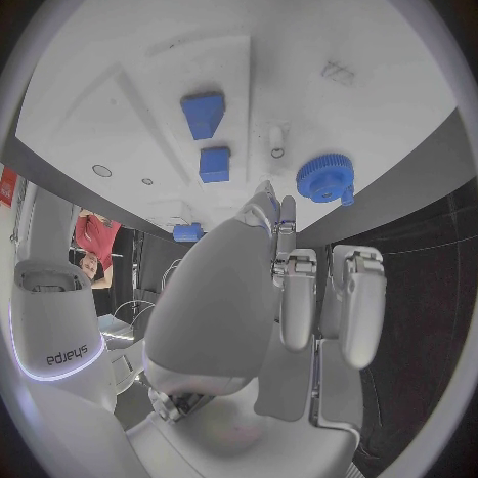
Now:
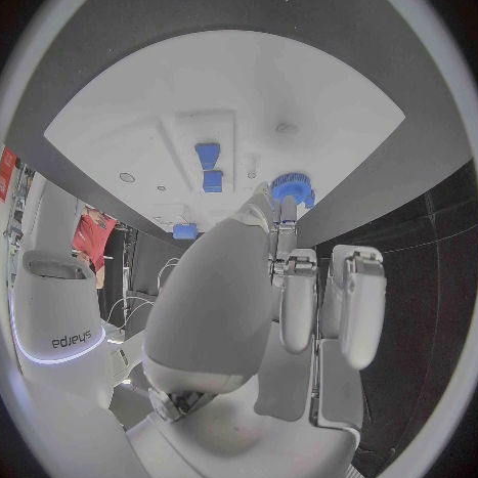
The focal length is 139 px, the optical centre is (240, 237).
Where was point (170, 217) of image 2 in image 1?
[166, 218]
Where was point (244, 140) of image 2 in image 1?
[265, 90]
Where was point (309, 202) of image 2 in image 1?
[347, 196]
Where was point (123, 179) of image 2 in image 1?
[98, 174]
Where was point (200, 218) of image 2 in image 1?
[204, 217]
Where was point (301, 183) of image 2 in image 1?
[342, 169]
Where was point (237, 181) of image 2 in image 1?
[252, 165]
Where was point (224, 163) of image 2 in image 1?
[232, 132]
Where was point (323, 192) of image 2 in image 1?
[363, 183]
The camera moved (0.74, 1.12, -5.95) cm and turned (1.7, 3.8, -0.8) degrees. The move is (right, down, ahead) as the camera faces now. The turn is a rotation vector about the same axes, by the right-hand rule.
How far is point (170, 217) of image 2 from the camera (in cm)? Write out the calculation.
In image 1: (166, 218)
Lens distortion: too large to triangulate
Estimated depth ~ 25.6 cm
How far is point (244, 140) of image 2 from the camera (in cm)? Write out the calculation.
In image 1: (265, 90)
Lens distortion: too large to triangulate
Estimated depth ~ 12.4 cm
